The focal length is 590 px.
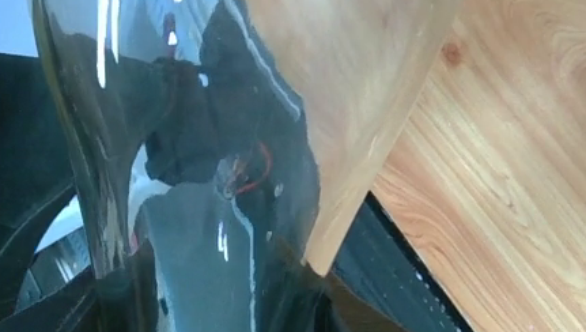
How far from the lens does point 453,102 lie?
38.8 cm

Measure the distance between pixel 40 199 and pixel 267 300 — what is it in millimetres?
120

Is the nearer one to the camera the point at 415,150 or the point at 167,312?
the point at 167,312

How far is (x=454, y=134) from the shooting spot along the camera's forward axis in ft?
1.283

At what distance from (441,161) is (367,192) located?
7.0 centimetres

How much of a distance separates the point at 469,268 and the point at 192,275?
0.352 meters

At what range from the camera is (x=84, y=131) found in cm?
11.2

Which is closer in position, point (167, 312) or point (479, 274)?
point (167, 312)

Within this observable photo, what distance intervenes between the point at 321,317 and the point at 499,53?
0.302 meters

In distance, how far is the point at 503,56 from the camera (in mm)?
360

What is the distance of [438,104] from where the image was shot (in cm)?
39.5

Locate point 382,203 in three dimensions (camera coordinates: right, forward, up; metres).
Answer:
(0.065, 0.442, -0.028)

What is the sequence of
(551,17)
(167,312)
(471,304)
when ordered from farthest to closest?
(471,304), (551,17), (167,312)

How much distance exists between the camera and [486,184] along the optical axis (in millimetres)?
383

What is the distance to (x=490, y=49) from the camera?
0.364 meters

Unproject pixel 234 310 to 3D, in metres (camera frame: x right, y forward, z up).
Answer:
(-0.008, 0.082, -0.020)

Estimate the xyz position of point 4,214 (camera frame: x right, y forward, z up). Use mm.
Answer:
(-95, 183, -16)

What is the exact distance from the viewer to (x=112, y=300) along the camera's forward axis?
103 mm

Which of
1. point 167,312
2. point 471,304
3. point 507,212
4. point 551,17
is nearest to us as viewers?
point 167,312

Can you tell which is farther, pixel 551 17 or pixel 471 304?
pixel 471 304

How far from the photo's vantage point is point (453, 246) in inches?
16.10

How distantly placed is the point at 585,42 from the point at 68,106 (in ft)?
0.976

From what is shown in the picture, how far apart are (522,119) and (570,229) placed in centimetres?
6.9
